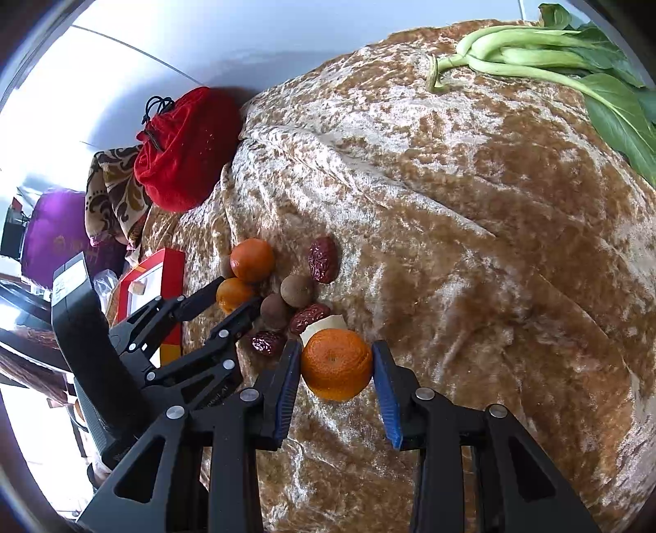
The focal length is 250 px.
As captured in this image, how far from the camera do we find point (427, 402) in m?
0.07

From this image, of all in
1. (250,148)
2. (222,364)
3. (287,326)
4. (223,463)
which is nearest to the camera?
(223,463)

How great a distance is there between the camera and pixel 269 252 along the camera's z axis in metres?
0.18

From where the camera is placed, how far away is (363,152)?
0.16 m

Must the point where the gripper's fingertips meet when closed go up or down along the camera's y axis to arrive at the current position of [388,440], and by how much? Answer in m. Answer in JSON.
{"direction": "down", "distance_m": 0.054}

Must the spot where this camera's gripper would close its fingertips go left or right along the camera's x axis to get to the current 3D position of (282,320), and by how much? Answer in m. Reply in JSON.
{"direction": "left", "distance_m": 0.037}

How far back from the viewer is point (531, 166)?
0.314ft

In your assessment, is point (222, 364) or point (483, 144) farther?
point (222, 364)

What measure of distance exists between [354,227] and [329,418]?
0.12 meters

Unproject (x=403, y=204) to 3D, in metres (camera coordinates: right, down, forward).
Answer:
(0.036, -0.040, 0.123)

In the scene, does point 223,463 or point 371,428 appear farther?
point 371,428

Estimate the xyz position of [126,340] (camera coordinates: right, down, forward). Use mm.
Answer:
(-165, 46, 144)

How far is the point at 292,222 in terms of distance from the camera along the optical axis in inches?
7.18

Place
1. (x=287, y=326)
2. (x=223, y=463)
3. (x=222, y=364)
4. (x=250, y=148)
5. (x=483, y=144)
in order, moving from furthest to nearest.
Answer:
(x=250, y=148) → (x=287, y=326) → (x=222, y=364) → (x=483, y=144) → (x=223, y=463)

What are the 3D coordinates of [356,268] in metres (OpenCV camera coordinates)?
(0.013, -0.008, 0.153)

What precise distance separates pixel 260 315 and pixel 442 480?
17.4cm

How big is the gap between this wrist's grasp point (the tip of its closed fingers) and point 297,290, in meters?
0.05

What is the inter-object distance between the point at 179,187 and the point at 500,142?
0.989 ft

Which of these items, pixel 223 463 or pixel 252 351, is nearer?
pixel 223 463

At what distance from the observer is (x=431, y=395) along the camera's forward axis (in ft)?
0.25

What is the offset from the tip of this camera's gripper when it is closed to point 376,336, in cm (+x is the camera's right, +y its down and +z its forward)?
(2.3, -0.4, 1.4)

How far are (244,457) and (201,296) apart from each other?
0.17m

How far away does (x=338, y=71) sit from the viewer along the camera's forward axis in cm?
18.4

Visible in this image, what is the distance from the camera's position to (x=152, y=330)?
0.16m

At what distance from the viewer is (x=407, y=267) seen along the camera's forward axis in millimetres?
138

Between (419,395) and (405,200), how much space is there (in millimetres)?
93

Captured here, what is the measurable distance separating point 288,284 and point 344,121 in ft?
0.44
